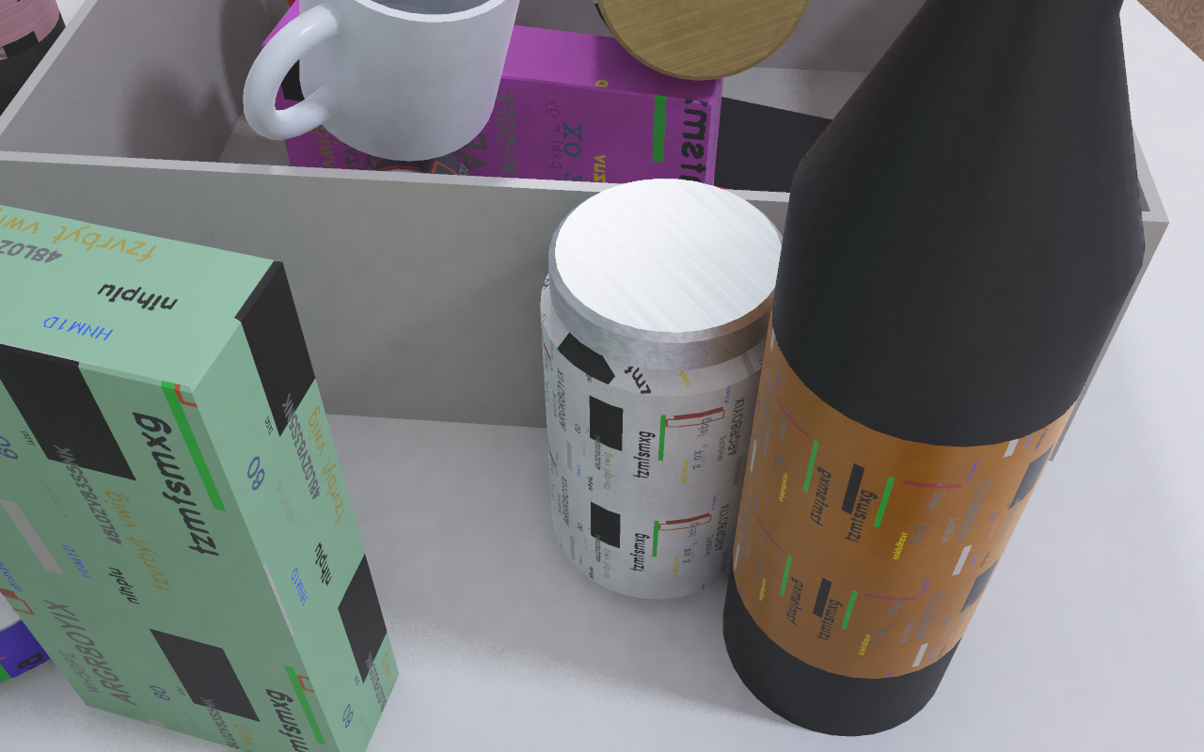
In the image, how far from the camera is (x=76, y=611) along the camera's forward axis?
1.019 feet

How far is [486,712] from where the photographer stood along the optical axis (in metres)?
0.368

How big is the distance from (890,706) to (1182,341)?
0.768ft

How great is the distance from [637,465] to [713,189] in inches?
3.35

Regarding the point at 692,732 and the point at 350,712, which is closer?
the point at 350,712

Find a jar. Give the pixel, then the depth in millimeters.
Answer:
(654, 379), 309 millimeters

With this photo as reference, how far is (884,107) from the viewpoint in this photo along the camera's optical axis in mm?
222

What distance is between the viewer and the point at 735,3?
1.331 feet

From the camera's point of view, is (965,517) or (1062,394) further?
(965,517)

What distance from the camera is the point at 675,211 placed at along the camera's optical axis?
330 millimetres

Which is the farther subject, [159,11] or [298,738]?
[159,11]

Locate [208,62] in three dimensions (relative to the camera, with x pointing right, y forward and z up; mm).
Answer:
(-186, 536, 149)

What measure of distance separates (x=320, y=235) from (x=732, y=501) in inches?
6.40

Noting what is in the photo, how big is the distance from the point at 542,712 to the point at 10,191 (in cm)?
24.6

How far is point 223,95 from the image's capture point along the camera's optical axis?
0.557 m

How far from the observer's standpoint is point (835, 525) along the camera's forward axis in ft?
0.933

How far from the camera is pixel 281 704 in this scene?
1.048 ft

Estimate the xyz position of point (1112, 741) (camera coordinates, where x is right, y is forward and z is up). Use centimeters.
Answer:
(16.3, 36.2, -11.7)
